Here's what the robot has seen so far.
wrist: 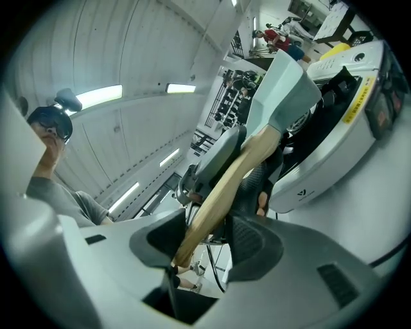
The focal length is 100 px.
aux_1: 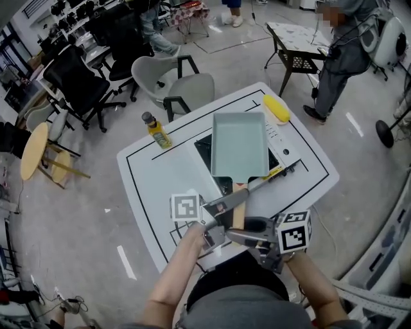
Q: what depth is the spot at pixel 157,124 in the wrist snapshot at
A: 8.0 ft
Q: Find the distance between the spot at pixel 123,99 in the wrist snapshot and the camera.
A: 3.9 ft
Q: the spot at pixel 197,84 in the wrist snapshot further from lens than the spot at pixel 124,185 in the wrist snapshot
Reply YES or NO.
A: YES
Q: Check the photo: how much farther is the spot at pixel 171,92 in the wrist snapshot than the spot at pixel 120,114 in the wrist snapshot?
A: 1.4 ft
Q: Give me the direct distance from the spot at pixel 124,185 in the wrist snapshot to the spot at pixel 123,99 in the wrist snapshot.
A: 7.8 ft
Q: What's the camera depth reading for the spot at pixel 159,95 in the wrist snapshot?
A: 5.8 ft
